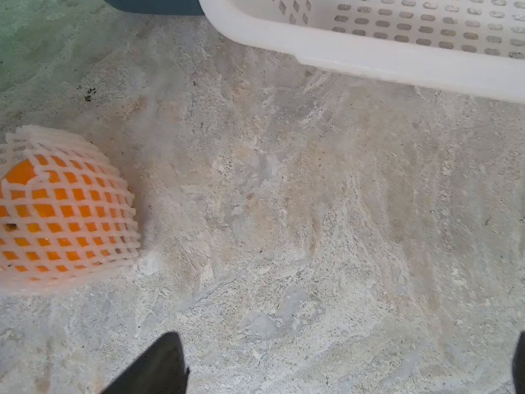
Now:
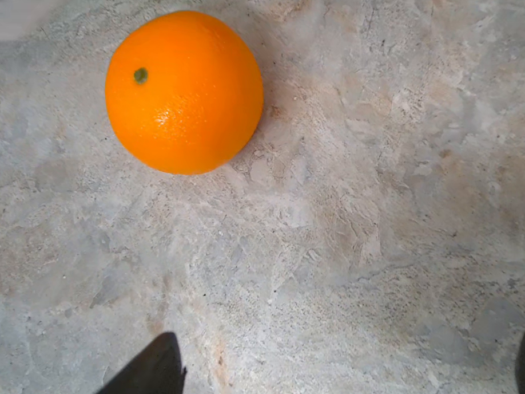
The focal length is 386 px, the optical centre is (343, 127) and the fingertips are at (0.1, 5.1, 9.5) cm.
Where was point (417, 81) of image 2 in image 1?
[227, 149]
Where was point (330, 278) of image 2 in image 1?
[179, 305]
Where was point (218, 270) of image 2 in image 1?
[92, 323]
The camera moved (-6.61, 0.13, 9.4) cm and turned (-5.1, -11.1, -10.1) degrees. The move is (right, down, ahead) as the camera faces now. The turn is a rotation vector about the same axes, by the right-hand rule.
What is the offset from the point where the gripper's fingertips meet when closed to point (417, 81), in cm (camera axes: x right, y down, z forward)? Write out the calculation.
Match in image 1: (227, 149)
Lens distortion: small
With the camera's turn undone = (227, 149) rotated by (5.1, 11.1, 10.1) degrees = (306, 101)
Parallax in x = 306 - 417 = -111 px
Pixels from centre = 306 - 343 = -37 px
Depth = (focal length · move right - pixels from centre · move ahead) / parallax = (386 · (-6.61) - (-37) · 9.4) / (-111) = (-2551.46 - (-347.8)) / (-111) = -2203.66 / (-111) = 19.9 cm
Right of the camera ≈ 3.8 cm
Down from the camera ≈ -2.2 cm
Offset = (right, down, depth) - fingertips = (3.8, -2.2, 19.9) - (0.1, 5.1, 9.5) = (3.7, -7.3, 10.4) cm
Between the fingers? no
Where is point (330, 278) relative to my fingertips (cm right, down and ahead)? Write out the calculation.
Match in image 1: (179, 305)
Lens distortion: small
With the camera's turn undone = (179, 305) rotated by (5.1, 11.1, 10.1) degrees = (242, 233)
Parallax in x = 242 - 330 = -88 px
Pixels from centre = 242 - 343 = -101 px
Depth = (focal length · move right - pixels from centre · move ahead) / parallax = (386 · (-6.61) - (-101) · 9.4) / (-88) = (-2551.46 - (-949.4)) / (-88) = -1602.06 / (-88) = 18.2 cm
Right of the camera ≈ -0.6 cm
Down from the camera ≈ 6.6 cm
Offset = (right, down, depth) - fingertips = (-0.6, 6.6, 18.2) - (0.1, 5.1, 9.5) = (-0.7, 1.5, 8.7) cm
Between the fingers? no
